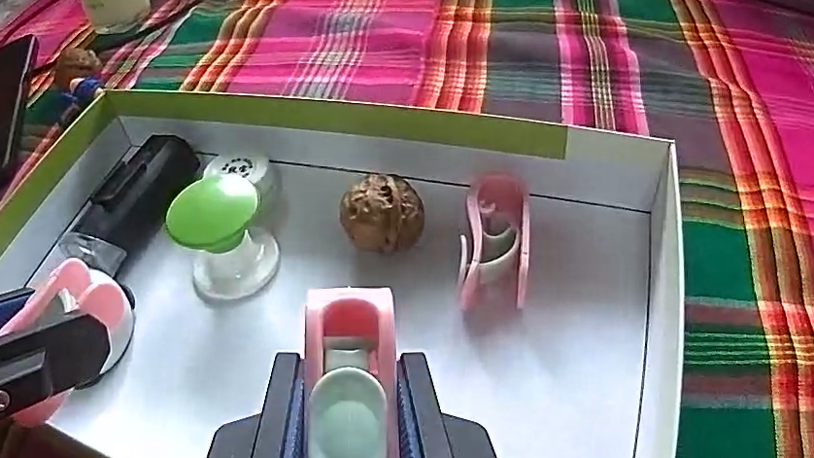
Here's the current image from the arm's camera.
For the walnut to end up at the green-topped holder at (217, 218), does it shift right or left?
left
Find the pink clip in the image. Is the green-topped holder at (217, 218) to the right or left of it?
left
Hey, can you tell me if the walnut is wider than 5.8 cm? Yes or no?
no
